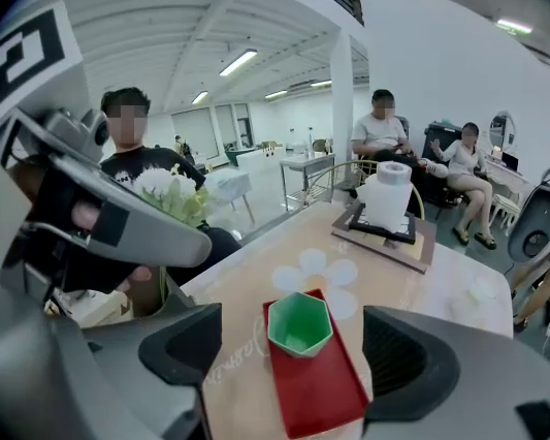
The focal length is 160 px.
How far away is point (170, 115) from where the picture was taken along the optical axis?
3582 mm

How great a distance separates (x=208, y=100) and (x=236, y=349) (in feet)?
19.115

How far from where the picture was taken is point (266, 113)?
479.2cm

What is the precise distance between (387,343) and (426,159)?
1607 millimetres

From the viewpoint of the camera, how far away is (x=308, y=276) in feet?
0.949

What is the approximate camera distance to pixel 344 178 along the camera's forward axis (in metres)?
2.223

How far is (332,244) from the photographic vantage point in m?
0.350

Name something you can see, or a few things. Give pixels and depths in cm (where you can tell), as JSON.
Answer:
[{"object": "green hexagonal cup", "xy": [300, 324], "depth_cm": 17.9}, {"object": "red tray", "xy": [319, 387]}]

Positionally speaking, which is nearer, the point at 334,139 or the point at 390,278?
the point at 390,278

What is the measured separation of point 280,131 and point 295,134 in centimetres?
61.2

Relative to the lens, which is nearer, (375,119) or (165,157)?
(165,157)

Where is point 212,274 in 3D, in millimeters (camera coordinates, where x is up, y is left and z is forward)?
(-122, 146, 336)

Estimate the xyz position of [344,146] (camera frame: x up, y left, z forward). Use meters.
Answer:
(1.090, -0.985, 2.022)

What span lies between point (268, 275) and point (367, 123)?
167.2 cm

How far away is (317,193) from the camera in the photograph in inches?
89.23

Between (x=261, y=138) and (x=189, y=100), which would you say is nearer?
(x=189, y=100)

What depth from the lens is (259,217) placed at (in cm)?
231.6

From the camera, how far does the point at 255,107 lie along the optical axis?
4740 mm
